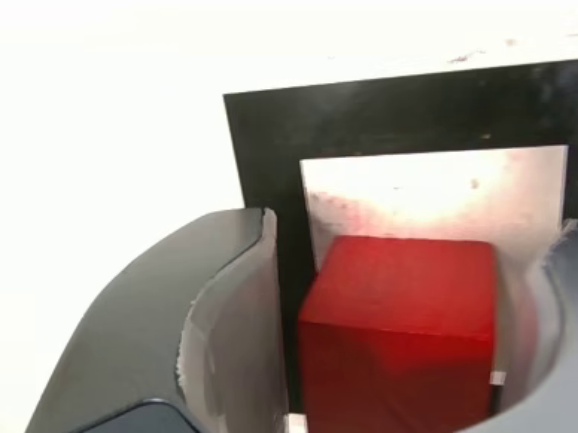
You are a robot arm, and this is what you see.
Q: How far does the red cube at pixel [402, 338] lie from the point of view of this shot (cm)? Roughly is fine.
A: 12 cm
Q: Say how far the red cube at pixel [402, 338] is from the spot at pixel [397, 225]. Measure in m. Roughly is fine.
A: 0.04 m
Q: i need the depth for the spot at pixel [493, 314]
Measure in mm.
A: 120 mm
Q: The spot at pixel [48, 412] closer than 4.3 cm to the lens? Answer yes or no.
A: no
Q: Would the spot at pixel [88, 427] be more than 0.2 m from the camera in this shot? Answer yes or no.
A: no
